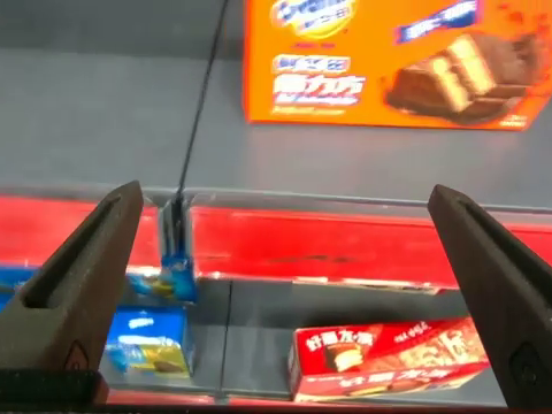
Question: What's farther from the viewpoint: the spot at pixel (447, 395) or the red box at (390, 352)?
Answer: The spot at pixel (447, 395)

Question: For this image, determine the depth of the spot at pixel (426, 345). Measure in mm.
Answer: About 465 mm

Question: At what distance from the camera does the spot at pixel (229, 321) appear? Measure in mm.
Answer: About 575 mm

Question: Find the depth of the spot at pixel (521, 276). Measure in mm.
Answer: About 88 mm

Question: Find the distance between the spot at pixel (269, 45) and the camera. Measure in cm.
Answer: About 20.0 cm

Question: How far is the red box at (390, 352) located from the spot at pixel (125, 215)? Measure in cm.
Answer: About 43.1 cm

